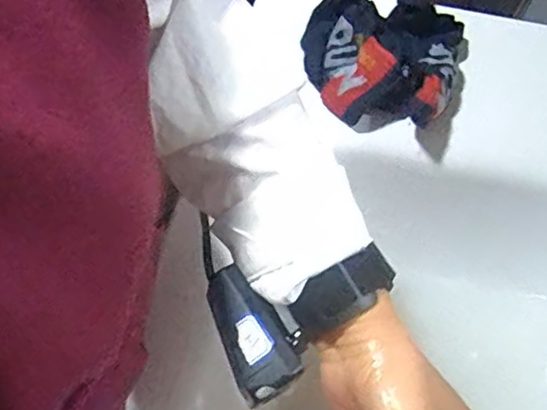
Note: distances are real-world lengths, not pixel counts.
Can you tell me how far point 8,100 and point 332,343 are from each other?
0.669 ft

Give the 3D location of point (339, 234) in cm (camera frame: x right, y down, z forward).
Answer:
(3.4, 1.4, 31.1)

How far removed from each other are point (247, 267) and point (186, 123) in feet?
0.28

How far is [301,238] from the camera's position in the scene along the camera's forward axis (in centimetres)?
31.0

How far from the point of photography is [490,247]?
0.50 m

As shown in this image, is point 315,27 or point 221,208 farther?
point 315,27

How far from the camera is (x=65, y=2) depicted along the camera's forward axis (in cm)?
21.2

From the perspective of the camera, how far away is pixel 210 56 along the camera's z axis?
0.969ft

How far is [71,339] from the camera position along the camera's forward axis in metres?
0.21

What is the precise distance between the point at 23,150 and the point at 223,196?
15.1 cm

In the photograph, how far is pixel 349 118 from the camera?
496mm

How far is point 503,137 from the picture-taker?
2.000 feet

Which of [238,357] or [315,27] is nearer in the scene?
[238,357]

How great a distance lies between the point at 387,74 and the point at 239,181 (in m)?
0.21

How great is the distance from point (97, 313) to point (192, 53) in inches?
5.25

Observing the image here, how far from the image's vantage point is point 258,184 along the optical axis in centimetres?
31.4

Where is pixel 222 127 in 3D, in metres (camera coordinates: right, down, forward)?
(-0.025, -0.040, 0.308)

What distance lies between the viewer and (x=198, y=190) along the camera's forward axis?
34.2 centimetres

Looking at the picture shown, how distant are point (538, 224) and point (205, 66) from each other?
0.32 metres

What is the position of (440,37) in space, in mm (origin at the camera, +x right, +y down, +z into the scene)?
(141, -140, 495)
